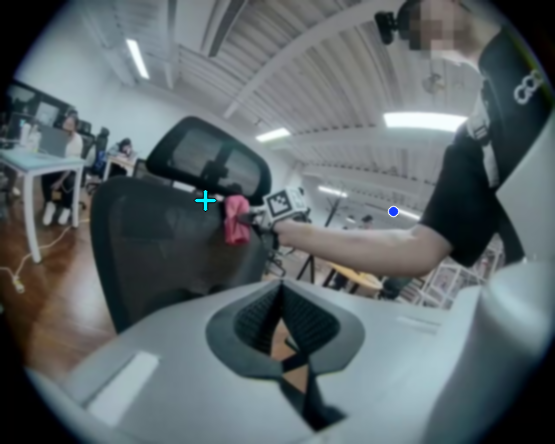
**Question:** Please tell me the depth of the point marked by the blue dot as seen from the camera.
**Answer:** 3.503m

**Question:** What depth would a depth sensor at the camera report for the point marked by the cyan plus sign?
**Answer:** 0.303m

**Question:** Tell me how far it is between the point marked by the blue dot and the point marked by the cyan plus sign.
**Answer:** 5.054m

